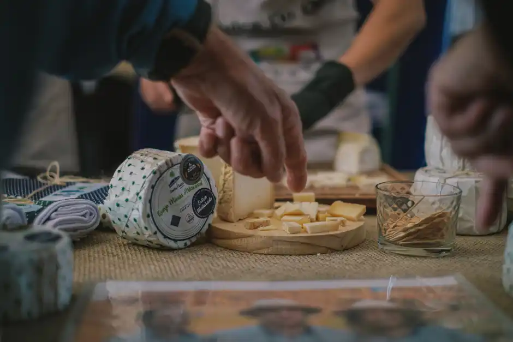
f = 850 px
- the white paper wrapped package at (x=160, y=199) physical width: 12.5 centimetres
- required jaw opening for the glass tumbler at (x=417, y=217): 8.6 centimetres
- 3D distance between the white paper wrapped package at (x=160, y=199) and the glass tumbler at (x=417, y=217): 27.6 centimetres
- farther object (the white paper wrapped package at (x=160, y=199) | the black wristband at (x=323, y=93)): the black wristband
